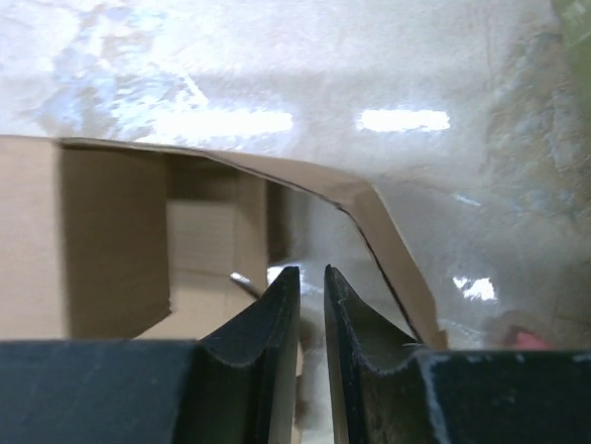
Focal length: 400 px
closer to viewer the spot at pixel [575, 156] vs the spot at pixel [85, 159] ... the spot at pixel [85, 159]
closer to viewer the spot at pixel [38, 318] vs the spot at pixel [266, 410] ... the spot at pixel [266, 410]
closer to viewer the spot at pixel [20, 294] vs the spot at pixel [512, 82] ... the spot at pixel [20, 294]
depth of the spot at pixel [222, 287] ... 0.201 m
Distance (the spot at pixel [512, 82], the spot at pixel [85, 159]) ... 0.155 m
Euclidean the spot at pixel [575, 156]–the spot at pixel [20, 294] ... 0.193 m
